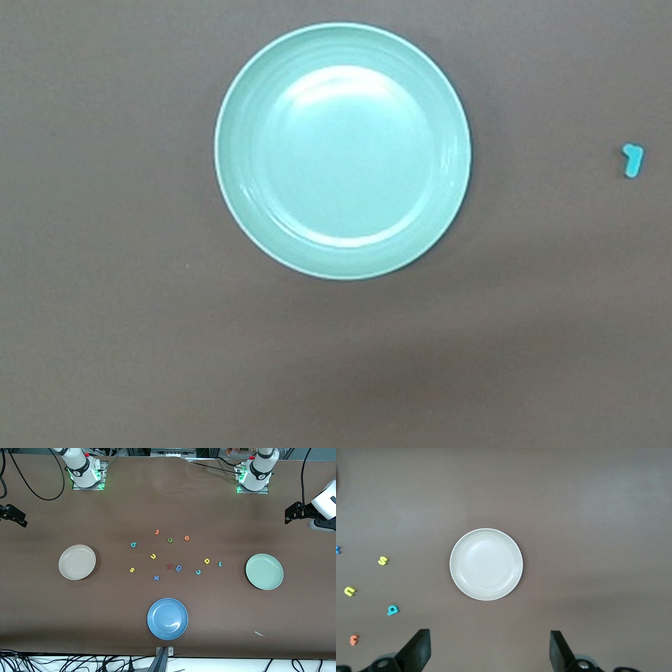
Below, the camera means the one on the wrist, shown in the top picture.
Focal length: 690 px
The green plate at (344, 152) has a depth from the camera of 54.9 centimeters.
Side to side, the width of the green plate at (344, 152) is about 19.8 centimeters.
